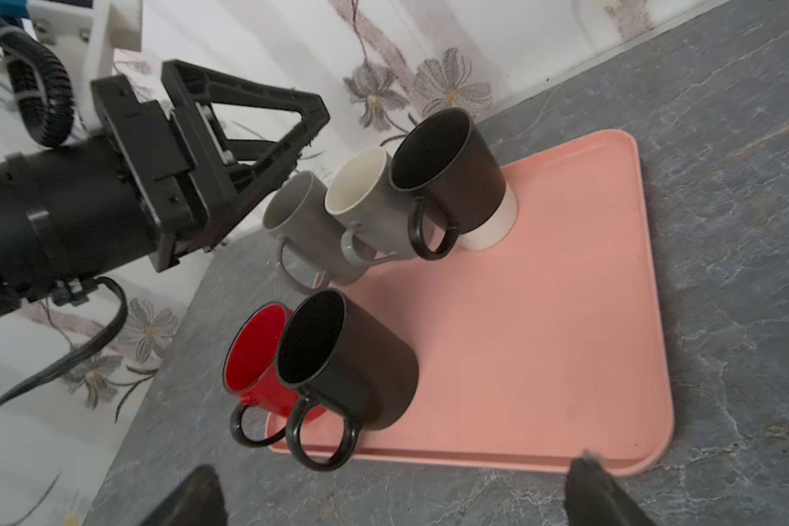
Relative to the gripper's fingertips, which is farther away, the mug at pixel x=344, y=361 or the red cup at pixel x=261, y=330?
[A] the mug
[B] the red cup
B
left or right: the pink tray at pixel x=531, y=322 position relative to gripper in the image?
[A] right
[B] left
A
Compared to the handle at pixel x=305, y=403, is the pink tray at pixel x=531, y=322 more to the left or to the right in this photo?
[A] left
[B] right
B
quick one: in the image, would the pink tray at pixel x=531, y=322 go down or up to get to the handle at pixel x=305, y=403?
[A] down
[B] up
A
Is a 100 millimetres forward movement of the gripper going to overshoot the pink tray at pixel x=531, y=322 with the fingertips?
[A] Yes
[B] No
B
